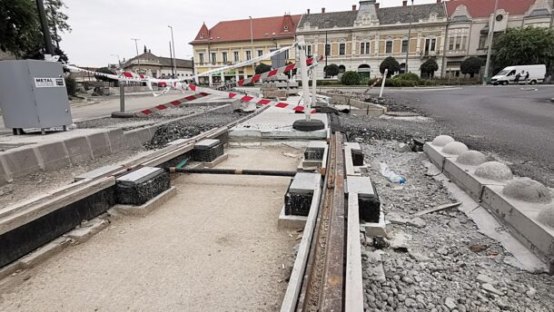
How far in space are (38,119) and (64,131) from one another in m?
0.74

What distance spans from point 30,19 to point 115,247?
16.3 meters

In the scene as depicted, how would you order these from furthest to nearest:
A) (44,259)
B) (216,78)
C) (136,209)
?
(216,78) → (136,209) → (44,259)

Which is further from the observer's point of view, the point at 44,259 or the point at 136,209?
the point at 136,209

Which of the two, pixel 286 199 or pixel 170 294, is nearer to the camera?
pixel 170 294

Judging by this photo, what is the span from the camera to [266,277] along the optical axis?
2287 mm

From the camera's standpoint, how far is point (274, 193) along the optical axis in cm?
388

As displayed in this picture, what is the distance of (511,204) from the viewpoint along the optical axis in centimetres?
274

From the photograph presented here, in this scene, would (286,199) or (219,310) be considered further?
(286,199)

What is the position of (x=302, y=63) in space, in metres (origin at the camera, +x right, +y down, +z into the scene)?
(0.51, -1.82, 6.13)

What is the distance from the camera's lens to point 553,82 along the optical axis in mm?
39344

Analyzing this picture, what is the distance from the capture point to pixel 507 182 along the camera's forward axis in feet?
10.6

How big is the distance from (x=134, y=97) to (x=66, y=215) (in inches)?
1050

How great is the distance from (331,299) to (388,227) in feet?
4.95

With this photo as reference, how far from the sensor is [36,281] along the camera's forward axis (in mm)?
2316

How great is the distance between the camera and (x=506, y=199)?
2.84 meters

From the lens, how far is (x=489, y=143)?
662cm

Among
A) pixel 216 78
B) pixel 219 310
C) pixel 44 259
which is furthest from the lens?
pixel 216 78

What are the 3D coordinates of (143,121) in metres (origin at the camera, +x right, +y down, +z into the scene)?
(-4.33, -1.10, 10.14)

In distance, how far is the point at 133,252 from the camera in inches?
105

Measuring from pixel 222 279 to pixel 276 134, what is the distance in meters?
4.33

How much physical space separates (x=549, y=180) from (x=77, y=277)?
5.44m

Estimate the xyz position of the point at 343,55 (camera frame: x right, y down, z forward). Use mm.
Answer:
(12534, -18844, 58906)
